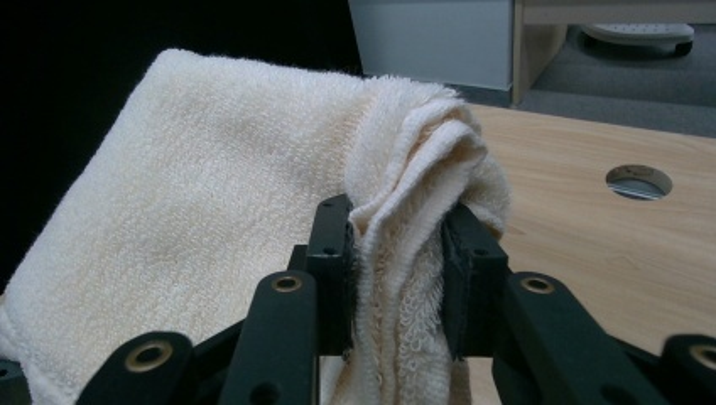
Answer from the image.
Question: From where the camera stands, is the spot at [654, 196] or the spot at [710, 127] closer?
Options: the spot at [710, 127] | the spot at [654, 196]
Answer: the spot at [654, 196]

Question: How far is the spot at [546, 240] located from the spot at [710, 127]?
Options: 1.271 meters | 5.493 meters | 2.643 meters
Answer: 1.271 meters

Question: What's the distance from my viewpoint to the spot at [299, 59]?
Options: 0.644 meters | 1.366 meters
Answer: 1.366 meters

Question: How far off is the spot at [613, 307] from the spot at [617, 279]?
Options: 0.009 meters | 0.015 meters | 0.046 meters | 0.026 meters
Answer: 0.026 meters

